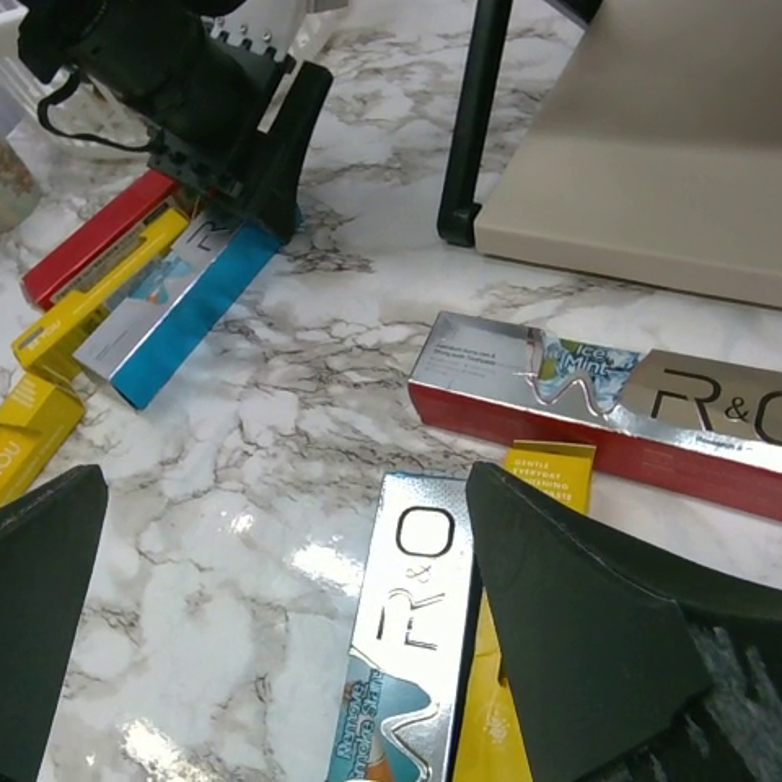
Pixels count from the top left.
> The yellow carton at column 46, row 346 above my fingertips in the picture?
yes
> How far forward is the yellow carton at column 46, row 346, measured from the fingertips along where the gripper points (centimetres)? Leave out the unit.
24
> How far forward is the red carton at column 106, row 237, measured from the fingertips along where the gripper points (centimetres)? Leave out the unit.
32
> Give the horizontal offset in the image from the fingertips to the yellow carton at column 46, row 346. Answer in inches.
left: 7
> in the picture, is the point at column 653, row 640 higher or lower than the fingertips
lower
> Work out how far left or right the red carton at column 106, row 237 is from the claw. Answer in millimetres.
left: 142
